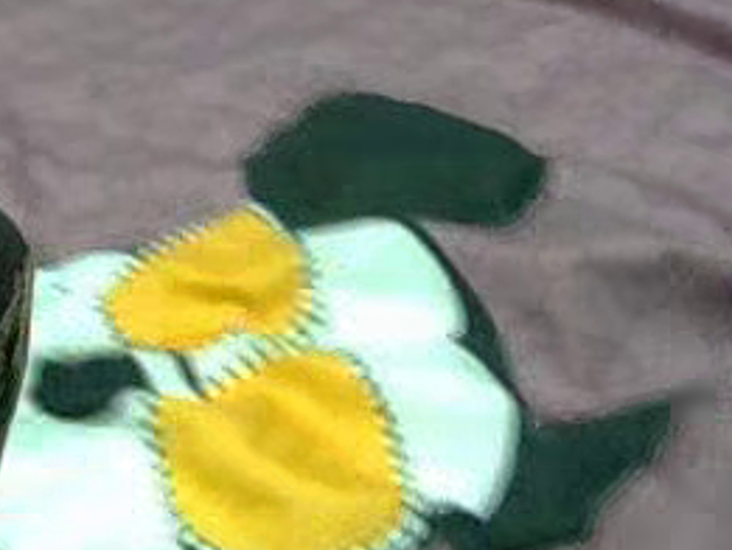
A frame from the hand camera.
Input: I'd like the distance from the camera to the surface at <351, 340>. (Unit: cm)
Output: 33 cm.
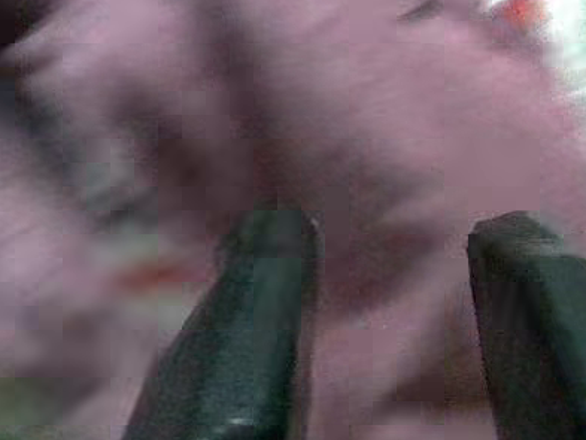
Input: I'd like the distance from the camera to the surface at <233, 415>. (Unit: cm)
Output: 6 cm.
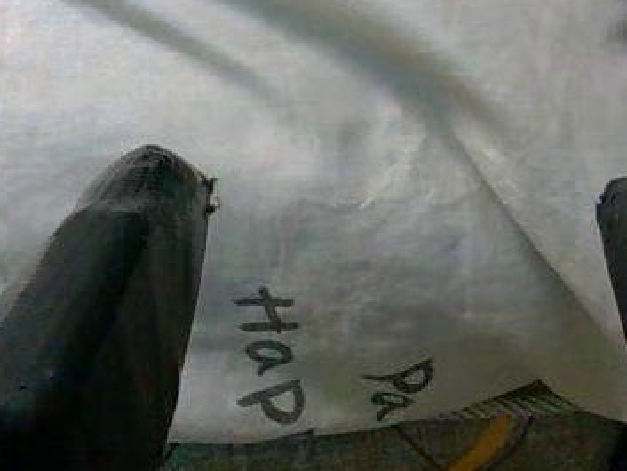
Input: I'd like the distance from the camera to the surface at <436, 359>. (Unit: cm)
Output: 24 cm.
